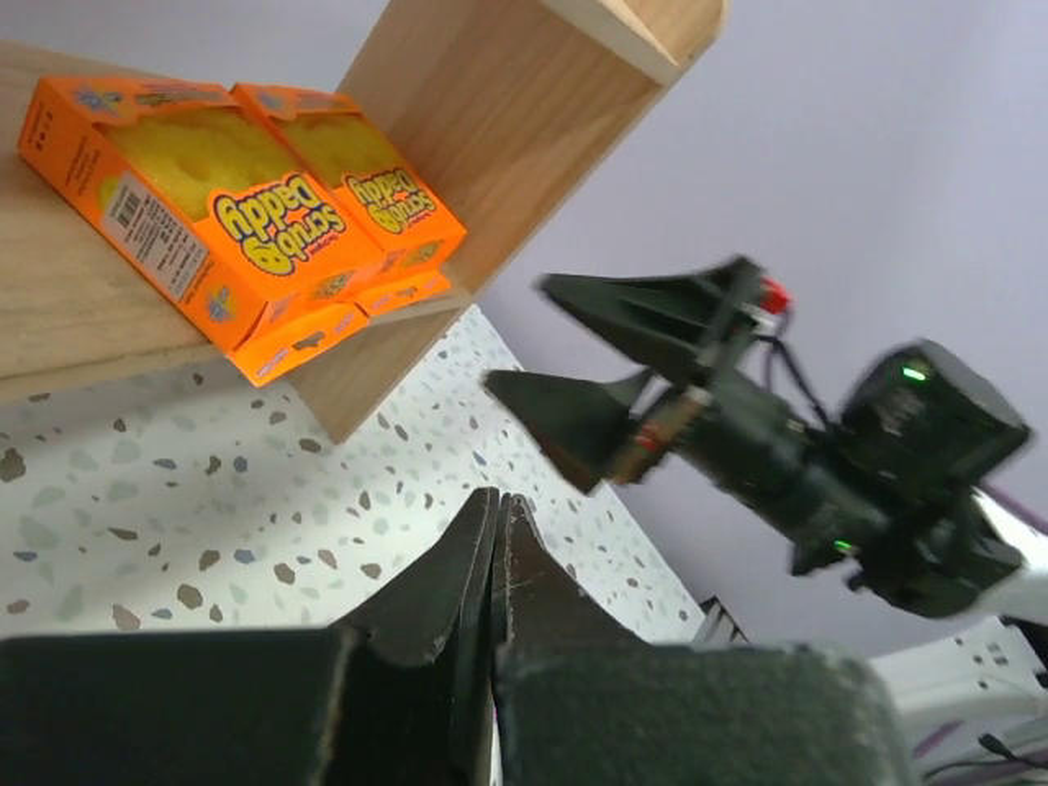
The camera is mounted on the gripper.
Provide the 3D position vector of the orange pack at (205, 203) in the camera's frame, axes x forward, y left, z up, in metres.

(0.289, 0.150, 0.089)

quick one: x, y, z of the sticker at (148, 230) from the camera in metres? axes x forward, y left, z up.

(0.283, 0.173, 0.075)

